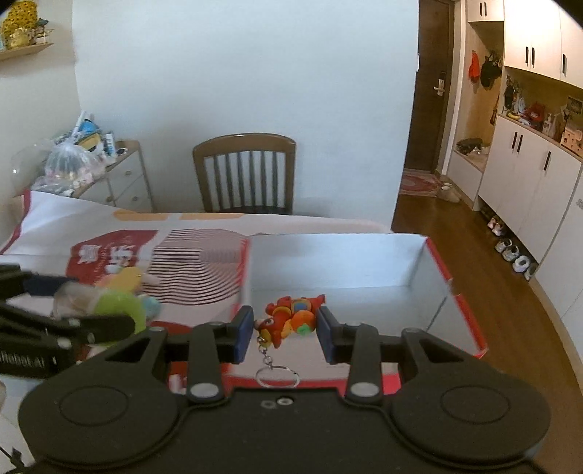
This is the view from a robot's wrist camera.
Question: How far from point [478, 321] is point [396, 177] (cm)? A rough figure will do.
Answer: The distance is about 95 cm.

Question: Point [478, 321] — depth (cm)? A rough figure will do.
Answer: About 122 cm.

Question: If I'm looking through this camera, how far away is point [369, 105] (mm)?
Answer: Maybe 1015 mm.

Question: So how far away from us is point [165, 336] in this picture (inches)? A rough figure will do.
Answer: Roughly 3 in from the viewpoint.

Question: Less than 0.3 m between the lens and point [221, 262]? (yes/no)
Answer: No

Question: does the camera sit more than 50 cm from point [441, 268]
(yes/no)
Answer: No

